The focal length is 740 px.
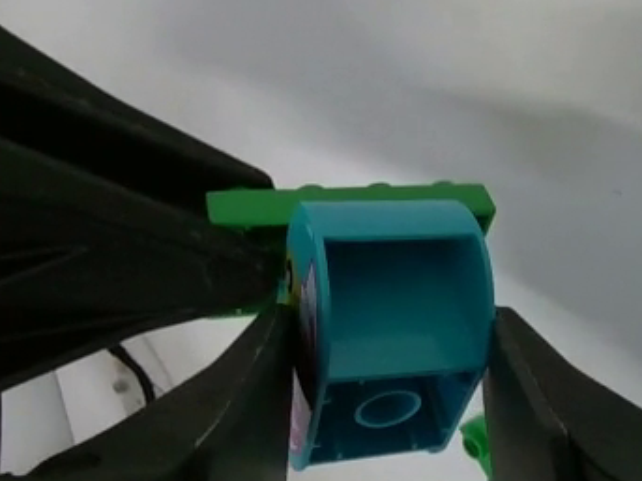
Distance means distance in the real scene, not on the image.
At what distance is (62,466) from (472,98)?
178 millimetres

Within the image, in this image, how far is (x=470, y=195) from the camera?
160mm

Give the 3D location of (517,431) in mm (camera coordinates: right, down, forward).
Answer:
(23, 22, 84)

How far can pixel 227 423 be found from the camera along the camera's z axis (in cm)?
9.0

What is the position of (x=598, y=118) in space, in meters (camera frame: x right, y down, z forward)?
(0.074, -0.033, 0.190)

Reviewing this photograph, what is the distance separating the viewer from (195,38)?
355mm

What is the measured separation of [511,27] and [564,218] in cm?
5.7

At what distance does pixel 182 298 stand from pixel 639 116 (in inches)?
4.74

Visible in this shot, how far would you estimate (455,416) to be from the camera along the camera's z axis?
0.142m

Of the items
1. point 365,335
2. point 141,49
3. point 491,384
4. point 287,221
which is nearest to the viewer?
point 491,384

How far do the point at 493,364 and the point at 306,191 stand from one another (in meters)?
0.063

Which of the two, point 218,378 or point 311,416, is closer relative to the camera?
point 218,378

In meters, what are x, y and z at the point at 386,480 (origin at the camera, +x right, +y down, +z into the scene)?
(0.031, 0.111, 0.345)

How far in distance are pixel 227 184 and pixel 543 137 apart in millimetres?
98

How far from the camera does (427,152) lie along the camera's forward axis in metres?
0.249

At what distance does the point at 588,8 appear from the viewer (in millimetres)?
182

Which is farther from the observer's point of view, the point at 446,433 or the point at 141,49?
the point at 141,49

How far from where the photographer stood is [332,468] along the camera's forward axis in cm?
38.6

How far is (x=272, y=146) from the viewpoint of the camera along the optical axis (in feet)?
1.084

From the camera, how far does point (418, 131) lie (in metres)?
0.250

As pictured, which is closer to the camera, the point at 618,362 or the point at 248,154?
the point at 618,362

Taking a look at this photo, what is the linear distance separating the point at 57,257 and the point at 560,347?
154 mm

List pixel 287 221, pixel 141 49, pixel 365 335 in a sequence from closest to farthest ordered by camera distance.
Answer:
pixel 365 335
pixel 287 221
pixel 141 49
